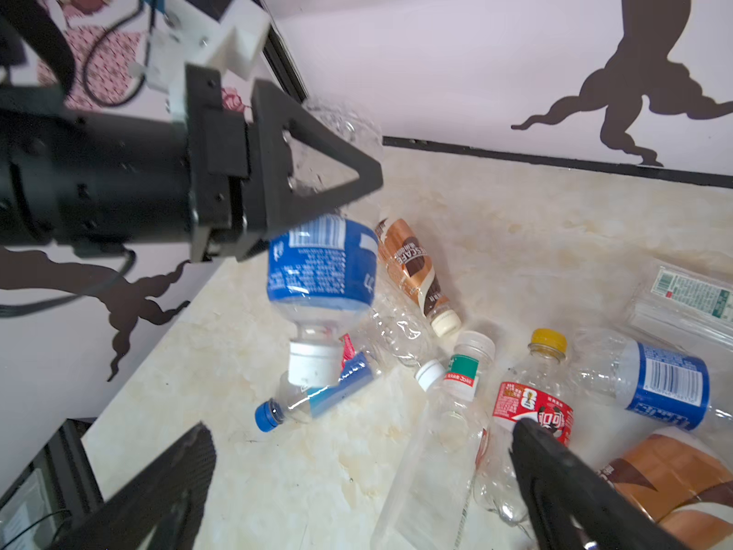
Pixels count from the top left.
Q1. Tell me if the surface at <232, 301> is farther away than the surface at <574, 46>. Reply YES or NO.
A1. YES

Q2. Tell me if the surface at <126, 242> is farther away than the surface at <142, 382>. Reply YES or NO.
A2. NO

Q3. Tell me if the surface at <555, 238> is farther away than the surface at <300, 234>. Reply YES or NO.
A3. YES

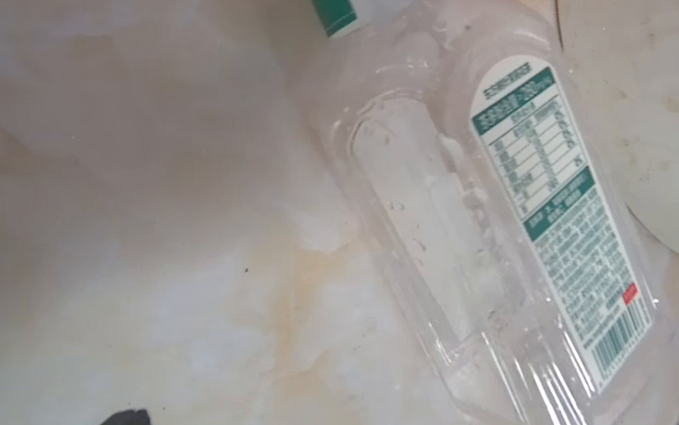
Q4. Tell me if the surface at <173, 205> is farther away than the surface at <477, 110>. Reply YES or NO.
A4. YES

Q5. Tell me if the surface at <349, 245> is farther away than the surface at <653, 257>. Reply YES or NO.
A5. NO

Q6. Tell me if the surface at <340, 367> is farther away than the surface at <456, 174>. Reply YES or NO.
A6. YES

